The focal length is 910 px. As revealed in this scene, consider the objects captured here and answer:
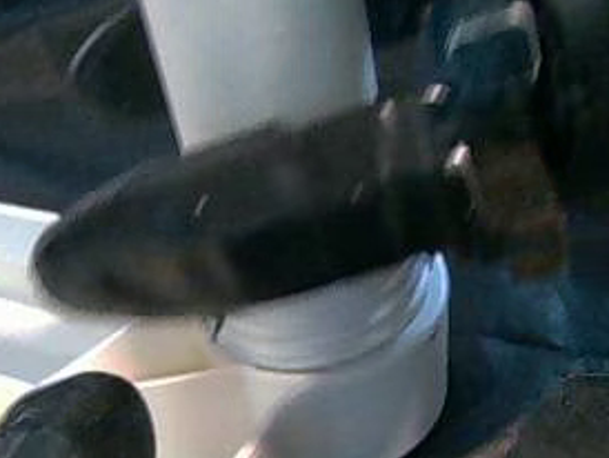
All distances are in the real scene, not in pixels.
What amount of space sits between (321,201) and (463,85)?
2.6 centimetres

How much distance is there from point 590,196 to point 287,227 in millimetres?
50

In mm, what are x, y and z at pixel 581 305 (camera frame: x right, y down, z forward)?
(68, 19, 224)

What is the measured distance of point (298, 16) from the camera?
140 millimetres

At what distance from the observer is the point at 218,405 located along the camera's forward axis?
17.9 centimetres

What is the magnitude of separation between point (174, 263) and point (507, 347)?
11.5 cm

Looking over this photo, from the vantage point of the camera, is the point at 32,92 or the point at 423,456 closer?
the point at 423,456

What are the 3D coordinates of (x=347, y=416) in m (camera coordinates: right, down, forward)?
(0.009, 0.038, 0.181)

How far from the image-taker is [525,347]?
218 mm

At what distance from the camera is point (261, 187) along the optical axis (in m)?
0.127

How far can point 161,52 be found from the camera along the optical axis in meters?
0.151

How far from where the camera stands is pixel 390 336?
176 millimetres

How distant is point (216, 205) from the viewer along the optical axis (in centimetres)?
12.8

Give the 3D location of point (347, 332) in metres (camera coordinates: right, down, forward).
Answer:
(0.008, 0.020, 0.172)

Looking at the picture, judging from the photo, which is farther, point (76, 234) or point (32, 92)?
point (32, 92)

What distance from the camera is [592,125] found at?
0.438ft

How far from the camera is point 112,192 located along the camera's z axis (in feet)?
0.463

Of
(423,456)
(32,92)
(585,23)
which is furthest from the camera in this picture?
(32,92)

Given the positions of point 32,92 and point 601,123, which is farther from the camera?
point 32,92

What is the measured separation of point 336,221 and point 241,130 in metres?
0.024

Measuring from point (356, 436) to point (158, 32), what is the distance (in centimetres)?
9.0

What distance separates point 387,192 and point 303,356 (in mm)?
59

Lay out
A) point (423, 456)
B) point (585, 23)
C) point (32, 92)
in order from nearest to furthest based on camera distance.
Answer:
point (585, 23) → point (423, 456) → point (32, 92)
